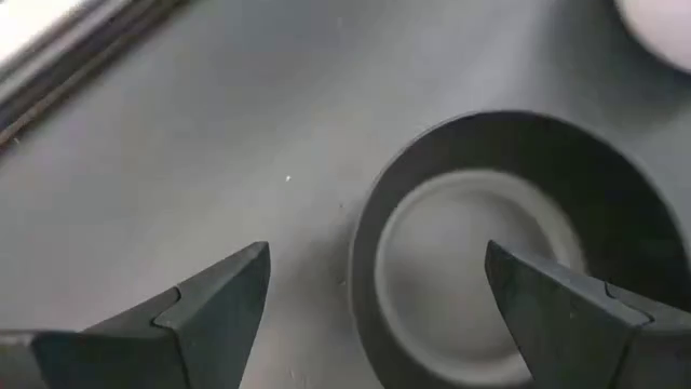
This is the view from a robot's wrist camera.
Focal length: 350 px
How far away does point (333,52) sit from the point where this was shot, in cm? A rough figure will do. 24 cm
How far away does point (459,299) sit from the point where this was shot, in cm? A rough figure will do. 22 cm
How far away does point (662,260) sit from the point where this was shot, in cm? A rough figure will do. 18 cm
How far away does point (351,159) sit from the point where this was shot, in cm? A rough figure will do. 23 cm
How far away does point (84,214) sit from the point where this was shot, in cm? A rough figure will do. 21 cm
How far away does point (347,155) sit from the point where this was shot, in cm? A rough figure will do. 23 cm
